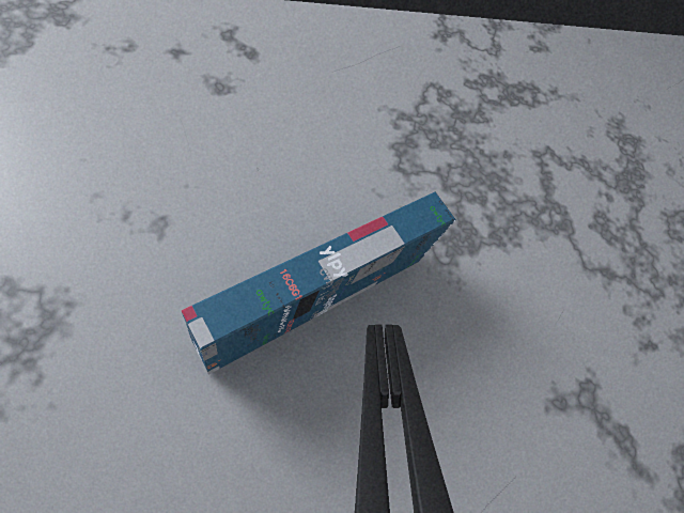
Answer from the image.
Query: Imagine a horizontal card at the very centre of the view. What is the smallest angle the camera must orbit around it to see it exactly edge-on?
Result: 63 degrees.
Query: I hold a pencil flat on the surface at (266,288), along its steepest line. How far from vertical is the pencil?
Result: 90 degrees.
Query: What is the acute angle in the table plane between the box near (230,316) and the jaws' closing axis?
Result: 32 degrees.
